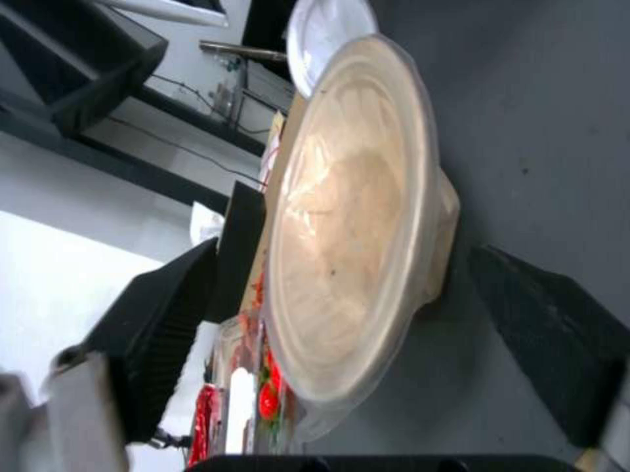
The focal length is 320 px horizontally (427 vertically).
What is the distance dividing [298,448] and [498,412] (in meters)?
0.213

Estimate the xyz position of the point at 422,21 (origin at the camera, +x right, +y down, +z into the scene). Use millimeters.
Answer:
(102, -154, 302)

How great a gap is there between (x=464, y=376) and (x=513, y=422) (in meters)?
0.030

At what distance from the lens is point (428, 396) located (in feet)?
0.609

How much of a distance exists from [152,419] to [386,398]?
17.4cm

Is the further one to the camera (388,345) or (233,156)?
(233,156)

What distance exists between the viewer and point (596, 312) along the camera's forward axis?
80mm

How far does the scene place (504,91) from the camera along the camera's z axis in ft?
0.617

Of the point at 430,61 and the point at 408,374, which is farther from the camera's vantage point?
the point at 430,61

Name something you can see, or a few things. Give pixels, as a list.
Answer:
- bowl (354, 223)

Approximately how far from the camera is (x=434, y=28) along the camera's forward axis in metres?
0.280

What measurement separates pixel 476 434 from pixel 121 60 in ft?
3.392

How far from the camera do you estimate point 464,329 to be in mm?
174

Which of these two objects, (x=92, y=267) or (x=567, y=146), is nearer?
(x=567, y=146)

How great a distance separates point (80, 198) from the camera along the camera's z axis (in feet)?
2.478

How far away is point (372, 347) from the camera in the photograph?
0.118 meters

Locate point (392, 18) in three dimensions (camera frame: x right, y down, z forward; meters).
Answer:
(0.090, -0.194, 0.374)

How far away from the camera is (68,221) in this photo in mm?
702
